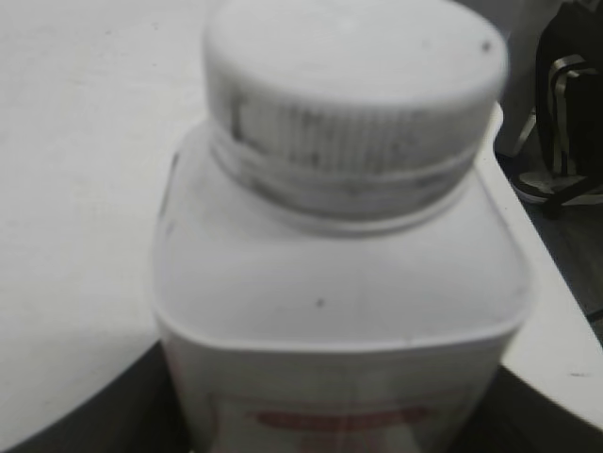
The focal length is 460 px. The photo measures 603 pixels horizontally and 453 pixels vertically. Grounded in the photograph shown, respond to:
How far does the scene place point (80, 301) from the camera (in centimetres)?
21.0

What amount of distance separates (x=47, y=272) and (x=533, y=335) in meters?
0.23

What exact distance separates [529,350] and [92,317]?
0.20 m

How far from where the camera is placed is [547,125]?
4.237 ft

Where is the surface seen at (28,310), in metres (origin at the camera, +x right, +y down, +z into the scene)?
(-0.121, 0.043, 0.204)

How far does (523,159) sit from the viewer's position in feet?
5.16

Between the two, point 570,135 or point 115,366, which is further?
point 570,135

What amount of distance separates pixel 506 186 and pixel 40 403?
0.886 feet

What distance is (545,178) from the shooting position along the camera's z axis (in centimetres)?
146.3

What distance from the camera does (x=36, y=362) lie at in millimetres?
190

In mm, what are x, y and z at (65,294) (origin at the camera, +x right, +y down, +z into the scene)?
(-108, 37, 211)

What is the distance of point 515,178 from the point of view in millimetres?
1531

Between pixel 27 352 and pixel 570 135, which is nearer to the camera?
pixel 27 352

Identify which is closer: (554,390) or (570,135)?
(554,390)

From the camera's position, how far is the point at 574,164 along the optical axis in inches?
52.78

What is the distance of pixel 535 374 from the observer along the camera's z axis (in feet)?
0.69

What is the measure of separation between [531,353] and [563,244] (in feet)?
4.66
